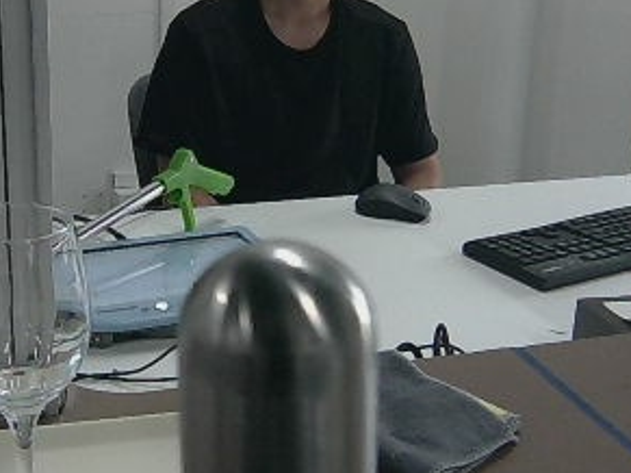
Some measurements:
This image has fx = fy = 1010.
Work out how far the surface at (541,116) is from the close metal rod near (276,469). [m]
2.60 metres
The surface at (29,380) and the close metal rod near (276,469): which of them is farther from the lens?
The surface at (29,380)
Is the surface at (319,20) or the surface at (625,135) the nearer one?
The surface at (319,20)
Which sits in front relative to the camera, the surface at (541,116) or the surface at (454,471)?
The surface at (454,471)
